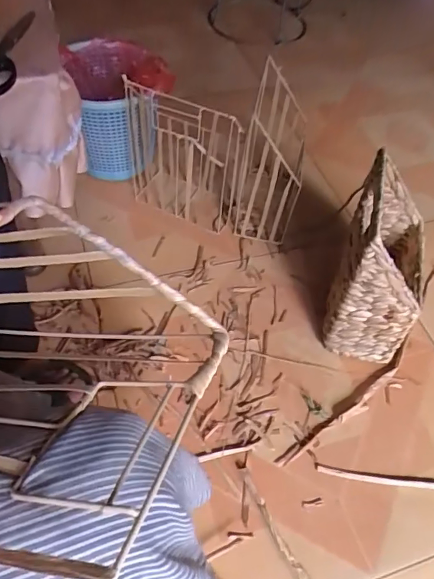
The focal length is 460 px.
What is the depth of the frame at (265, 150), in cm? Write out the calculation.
Opposite edges: (271, 55), (242, 237)
True size ≈ 38.0 cm
Size in the image = √((271 − 242)² + (237 − 55)²) = 184 px
Distance = focal length × true size / size in the image = 460 × 38.0 / 184 = 95.0 cm
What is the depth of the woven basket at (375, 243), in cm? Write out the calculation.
Opposite edges: (390, 158), (328, 350)
True size ≈ 34.3 cm
Size in the image = √((390 − 328)² + (350 − 158)²) = 202 px
Distance = focal length × true size / size in the image = 460 × 34.3 / 202 = 78.1 cm
